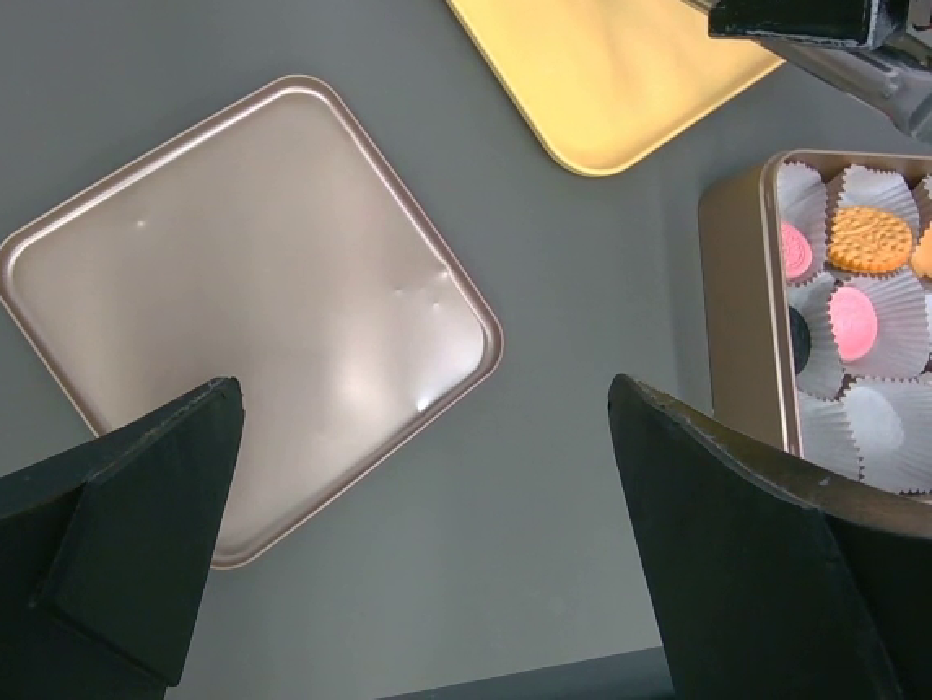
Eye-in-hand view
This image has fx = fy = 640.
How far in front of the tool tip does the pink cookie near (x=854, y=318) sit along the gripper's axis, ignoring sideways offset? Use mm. 146 mm.
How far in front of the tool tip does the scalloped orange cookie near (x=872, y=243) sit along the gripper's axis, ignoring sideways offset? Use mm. 184 mm.
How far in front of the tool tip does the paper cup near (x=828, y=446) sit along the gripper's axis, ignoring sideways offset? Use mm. 85 mm.
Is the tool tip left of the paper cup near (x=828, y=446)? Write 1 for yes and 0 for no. 1
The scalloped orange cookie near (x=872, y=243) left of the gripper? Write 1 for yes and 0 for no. 0
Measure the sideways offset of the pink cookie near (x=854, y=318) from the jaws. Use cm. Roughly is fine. 24 cm right.
